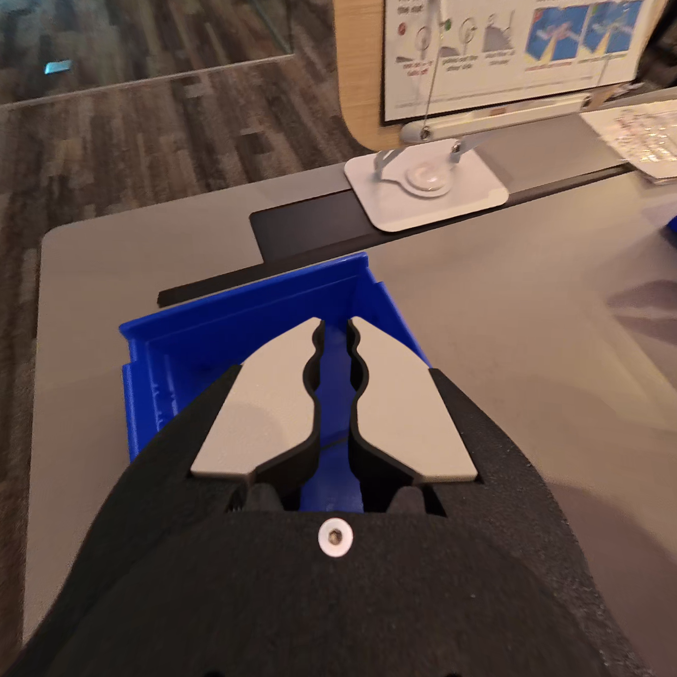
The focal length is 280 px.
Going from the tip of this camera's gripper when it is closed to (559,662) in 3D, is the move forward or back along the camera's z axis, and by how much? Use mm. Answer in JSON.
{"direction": "back", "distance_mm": 107}

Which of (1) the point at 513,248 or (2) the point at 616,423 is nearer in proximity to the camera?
(2) the point at 616,423

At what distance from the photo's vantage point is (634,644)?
227 mm

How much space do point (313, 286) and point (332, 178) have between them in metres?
0.276

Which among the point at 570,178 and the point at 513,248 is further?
the point at 570,178

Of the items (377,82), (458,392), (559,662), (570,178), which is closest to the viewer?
(559,662)

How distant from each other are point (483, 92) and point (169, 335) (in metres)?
0.373

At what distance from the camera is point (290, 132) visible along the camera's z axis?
66.79 inches

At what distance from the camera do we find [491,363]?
327 millimetres

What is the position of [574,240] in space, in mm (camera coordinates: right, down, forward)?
(339, -141, 409)

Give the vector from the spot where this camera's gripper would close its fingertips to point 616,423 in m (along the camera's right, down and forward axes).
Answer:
(0.295, 0.098, 0.156)

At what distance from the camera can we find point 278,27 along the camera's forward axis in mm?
2296

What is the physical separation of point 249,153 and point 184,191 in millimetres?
432

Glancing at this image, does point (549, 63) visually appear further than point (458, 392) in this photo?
Yes

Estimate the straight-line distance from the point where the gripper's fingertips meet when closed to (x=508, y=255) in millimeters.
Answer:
361

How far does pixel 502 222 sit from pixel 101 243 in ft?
1.861

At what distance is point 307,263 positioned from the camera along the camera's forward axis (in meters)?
0.381

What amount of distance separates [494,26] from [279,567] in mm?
397

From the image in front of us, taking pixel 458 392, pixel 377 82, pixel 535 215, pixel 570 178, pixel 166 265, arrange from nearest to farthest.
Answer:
pixel 458 392, pixel 377 82, pixel 166 265, pixel 535 215, pixel 570 178

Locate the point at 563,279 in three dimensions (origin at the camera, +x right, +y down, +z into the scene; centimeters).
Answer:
(30.1, -7.9, 37.9)

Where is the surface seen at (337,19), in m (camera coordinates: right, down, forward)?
(-0.001, -0.245, 0.219)

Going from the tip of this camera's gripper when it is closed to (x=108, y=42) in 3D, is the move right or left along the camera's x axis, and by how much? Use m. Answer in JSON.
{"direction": "left", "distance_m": 1.741}

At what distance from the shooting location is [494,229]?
41.5cm

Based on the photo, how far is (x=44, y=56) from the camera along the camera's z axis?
6.744ft

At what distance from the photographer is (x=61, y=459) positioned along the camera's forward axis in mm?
273

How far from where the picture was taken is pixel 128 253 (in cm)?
38.0

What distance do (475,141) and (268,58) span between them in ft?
8.277
